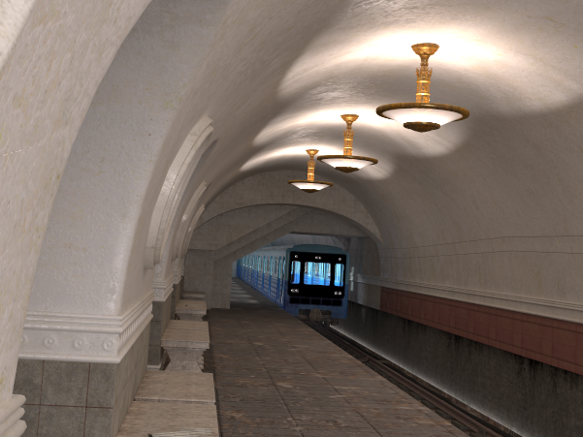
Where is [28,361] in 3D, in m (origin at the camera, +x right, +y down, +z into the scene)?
(-1.44, 0.78, 4.75)

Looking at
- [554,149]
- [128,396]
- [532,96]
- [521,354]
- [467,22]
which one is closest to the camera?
[128,396]

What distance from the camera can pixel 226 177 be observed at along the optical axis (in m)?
18.4

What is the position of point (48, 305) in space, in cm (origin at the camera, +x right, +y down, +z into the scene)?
(-135, 48, 478)

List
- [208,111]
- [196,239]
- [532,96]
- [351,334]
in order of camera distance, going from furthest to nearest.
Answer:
1. [351,334]
2. [196,239]
3. [532,96]
4. [208,111]

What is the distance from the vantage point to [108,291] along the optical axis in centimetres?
481

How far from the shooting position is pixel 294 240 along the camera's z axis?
148 ft

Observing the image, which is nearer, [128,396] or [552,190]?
[128,396]

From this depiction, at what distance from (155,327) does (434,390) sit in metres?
9.50

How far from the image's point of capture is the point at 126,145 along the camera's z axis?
469 cm

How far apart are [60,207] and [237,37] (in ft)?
4.63

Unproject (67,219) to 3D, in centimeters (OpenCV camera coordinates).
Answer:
(-125, 0, 477)

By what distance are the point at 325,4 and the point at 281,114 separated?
6.01 meters

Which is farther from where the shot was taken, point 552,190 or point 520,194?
point 520,194

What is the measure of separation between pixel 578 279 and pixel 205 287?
14627 millimetres

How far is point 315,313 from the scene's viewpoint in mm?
28694

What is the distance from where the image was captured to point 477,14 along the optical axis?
8.05m

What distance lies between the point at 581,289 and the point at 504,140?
2.25 metres

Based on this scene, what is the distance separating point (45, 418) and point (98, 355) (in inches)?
17.2

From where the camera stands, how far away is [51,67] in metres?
1.69

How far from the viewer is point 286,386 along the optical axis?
1100cm

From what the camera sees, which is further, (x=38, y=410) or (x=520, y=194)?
(x=520, y=194)

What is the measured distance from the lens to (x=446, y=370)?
18.2 m
